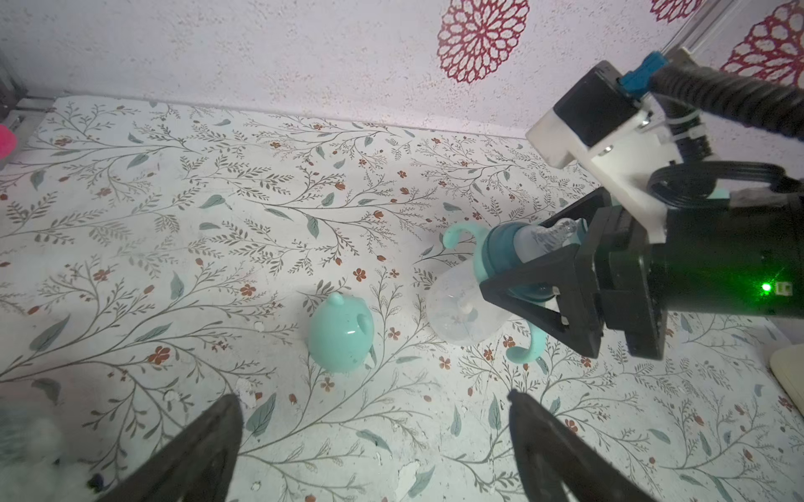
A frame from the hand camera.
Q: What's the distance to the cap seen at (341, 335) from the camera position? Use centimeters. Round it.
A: Maybe 25 cm.
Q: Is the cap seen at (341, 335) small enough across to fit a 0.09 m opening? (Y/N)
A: Y.
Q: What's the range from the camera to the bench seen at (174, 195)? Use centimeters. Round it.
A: Somewhere near 35 cm.
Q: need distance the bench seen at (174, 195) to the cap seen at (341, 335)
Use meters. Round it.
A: ~0.28 m
